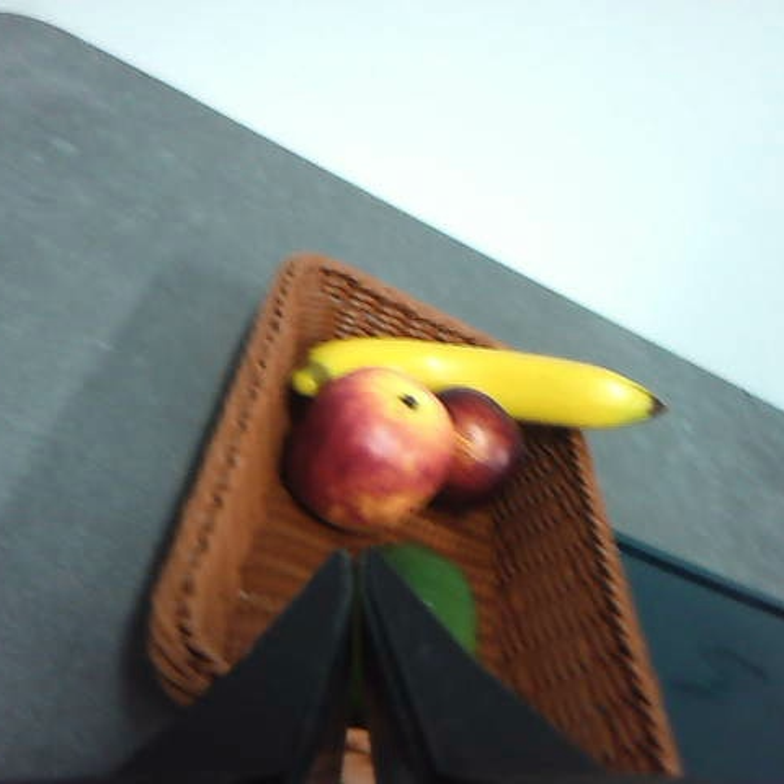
Q1. How far do the arm's fingertips sit from the wicker basket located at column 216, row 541? Use cm. Leave out the unit.
A1. 13.3

Q2. By how much, and which way, is the banana off to the side of the gripper? Use cm. Leave out the unit. Count right as positive.
A2. 7.2

Q3. Gripper-to-avocado alignment offset, please. Use cm. Leave out the unit. Use signs: + is right and down.
A3. (2.9, 9.0)

Q4. How far forward must the end effector still travel before its fingertips draw even with the dark red fruit? Use cm. Leave out the unit.
A4. 22.6

Q5. What distance is the red-yellow apple from the robot's fingertips? Use cm. Leave out the unit.
A5. 18.6

Q6. Find the left/right offset of the dark red fruit relative to the tips of the gripper. Use cm. Leave out the unit. Positive means right.
A6. 6.1

Q7. Determine the axial distance between the fingertips and the avocado. Use cm. Leave out the unit.
A7. 11.9

